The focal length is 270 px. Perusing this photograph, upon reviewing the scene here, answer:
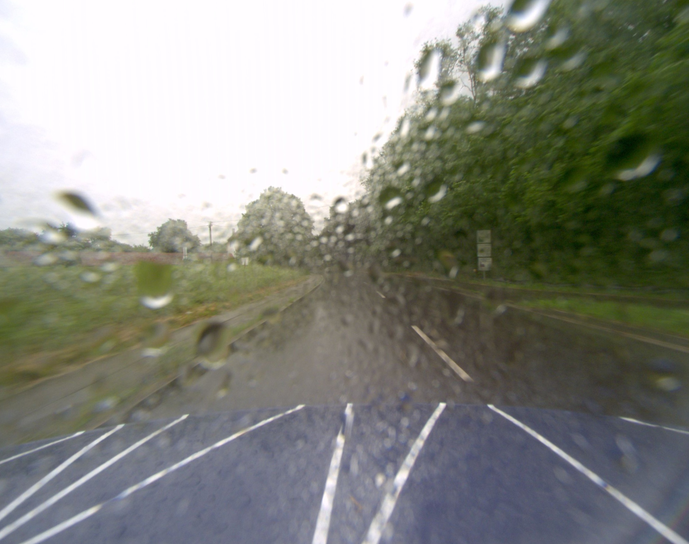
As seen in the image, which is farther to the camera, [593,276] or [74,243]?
[74,243]

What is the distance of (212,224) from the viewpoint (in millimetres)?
47627

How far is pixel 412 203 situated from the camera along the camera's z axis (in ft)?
72.1

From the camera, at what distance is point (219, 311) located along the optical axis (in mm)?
8978

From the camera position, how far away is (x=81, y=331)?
522 cm

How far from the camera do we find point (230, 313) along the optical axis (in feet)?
30.4

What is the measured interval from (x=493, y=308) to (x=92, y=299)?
674 inches

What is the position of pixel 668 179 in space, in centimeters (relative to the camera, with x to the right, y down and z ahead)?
(974, -278, 796)

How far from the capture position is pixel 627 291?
900 centimetres

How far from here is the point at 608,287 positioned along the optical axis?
32.6 ft

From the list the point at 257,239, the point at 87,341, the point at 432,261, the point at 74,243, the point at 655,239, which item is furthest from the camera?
the point at 74,243

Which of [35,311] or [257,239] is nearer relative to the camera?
[35,311]

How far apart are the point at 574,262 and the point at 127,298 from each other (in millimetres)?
16517

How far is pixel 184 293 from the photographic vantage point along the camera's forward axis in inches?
380

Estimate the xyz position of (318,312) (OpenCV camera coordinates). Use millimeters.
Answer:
(-887, 1397, 9520)

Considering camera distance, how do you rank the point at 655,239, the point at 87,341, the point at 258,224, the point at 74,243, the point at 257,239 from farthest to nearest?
the point at 74,243
the point at 258,224
the point at 257,239
the point at 655,239
the point at 87,341

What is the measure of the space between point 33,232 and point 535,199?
4294 inches

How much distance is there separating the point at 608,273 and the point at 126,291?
16375 mm

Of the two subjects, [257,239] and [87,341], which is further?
[257,239]

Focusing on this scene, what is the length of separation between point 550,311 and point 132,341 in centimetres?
992

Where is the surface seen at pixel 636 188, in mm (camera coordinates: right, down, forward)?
(9027, -2591, 8205)

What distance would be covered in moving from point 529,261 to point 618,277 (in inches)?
309

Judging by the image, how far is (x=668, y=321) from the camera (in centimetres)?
515
